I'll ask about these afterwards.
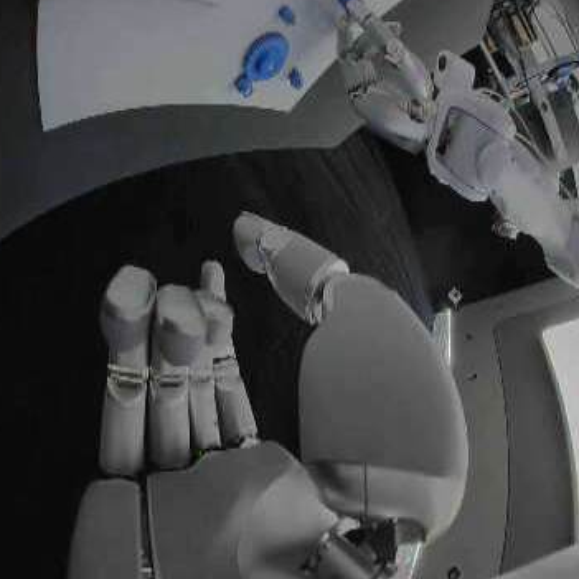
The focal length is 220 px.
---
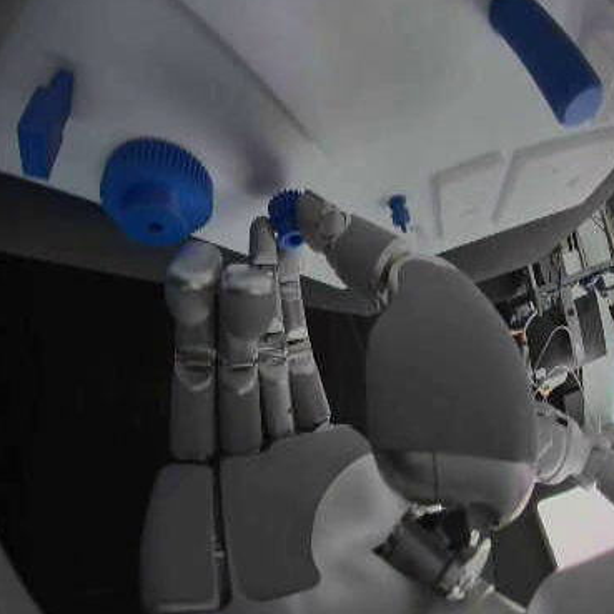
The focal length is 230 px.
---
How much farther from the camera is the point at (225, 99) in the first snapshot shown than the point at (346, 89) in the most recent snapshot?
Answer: 185 millimeters.
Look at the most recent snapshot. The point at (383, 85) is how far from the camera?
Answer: 66 millimeters.
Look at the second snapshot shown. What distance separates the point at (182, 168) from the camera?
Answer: 84 millimeters.
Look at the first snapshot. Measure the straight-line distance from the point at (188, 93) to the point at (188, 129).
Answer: 65 millimeters.
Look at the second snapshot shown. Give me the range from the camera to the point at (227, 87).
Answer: 66 millimeters.
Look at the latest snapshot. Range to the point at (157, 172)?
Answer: 78 millimeters.
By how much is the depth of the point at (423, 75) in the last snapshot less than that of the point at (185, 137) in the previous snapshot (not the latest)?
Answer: 212 millimeters.
